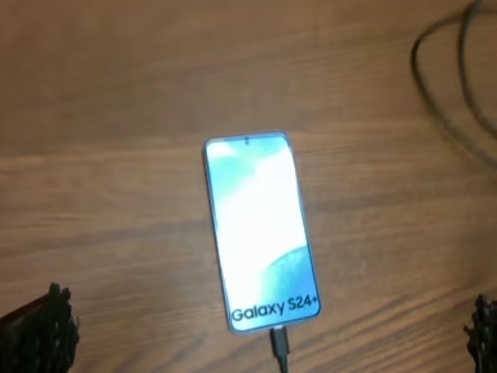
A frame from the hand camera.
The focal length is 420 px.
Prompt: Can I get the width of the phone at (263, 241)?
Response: Around 0.075 m.

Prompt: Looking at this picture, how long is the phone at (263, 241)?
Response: Around 0.159 m.

